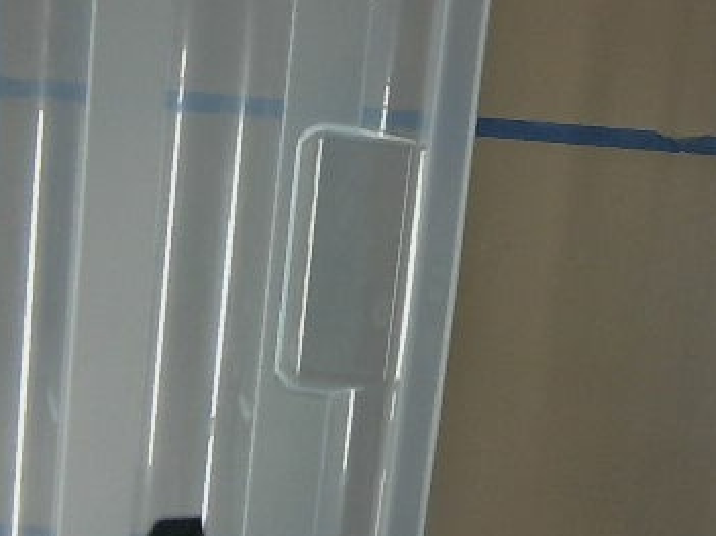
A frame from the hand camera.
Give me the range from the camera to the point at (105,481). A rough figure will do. 53 centimeters
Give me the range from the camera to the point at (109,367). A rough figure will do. 52 centimeters
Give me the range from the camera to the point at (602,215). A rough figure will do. 48 centimeters
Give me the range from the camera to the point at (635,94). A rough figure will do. 47 centimeters
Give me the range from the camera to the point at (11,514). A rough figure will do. 54 centimeters
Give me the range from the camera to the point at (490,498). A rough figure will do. 52 centimeters
